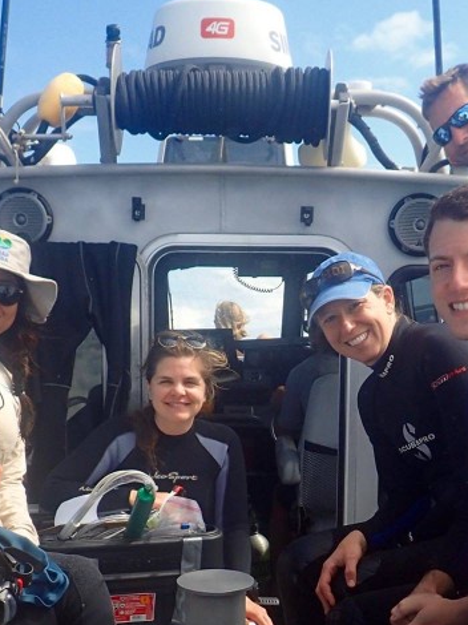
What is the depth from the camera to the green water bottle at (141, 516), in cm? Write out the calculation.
Edges: (149, 486), (132, 541)
Physical size across the view ≈ 20.3 cm
Apparent size = √((149 - 132)² + (541 - 486)²) = 58 px
Focal length ≈ 780 px
Distance = focal length · physical size / apparent size = 780 · 20.3 / 58 = 273.0 cm
